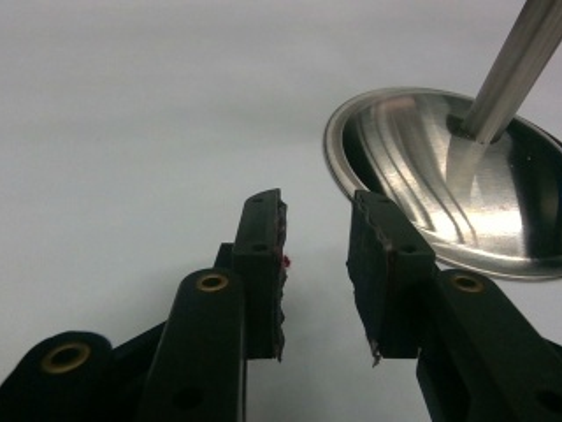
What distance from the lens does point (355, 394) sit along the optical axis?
11.5 centimetres

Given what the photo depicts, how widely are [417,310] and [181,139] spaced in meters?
0.149

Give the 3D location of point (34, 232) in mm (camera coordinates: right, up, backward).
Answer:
(-93, -8, -143)

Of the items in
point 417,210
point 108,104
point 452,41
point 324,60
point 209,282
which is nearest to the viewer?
point 209,282

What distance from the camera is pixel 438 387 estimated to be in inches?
2.58

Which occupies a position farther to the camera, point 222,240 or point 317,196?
point 317,196

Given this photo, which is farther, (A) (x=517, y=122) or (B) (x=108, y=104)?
(A) (x=517, y=122)

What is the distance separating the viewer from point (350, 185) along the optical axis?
0.175m

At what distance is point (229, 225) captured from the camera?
0.512ft

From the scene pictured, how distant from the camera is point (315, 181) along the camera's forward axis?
179mm

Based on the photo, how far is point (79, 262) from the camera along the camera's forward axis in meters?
0.137

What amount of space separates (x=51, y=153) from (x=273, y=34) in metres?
0.187

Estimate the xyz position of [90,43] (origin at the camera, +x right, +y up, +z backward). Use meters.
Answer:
(-0.125, 0.110, -0.250)

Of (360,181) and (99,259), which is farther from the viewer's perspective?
(360,181)

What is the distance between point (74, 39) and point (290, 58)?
0.144 meters

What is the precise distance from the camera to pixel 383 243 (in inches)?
3.05

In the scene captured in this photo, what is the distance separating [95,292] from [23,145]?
0.093 meters

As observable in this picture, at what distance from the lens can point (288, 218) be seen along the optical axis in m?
0.162

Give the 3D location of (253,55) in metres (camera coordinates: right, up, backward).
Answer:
(-0.019, 0.107, -0.262)

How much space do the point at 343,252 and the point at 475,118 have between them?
9.3 cm

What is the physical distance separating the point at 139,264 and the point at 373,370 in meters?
0.088

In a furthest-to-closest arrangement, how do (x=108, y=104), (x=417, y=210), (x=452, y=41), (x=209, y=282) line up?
(x=452, y=41) → (x=108, y=104) → (x=417, y=210) → (x=209, y=282)

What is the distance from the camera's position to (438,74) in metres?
0.274
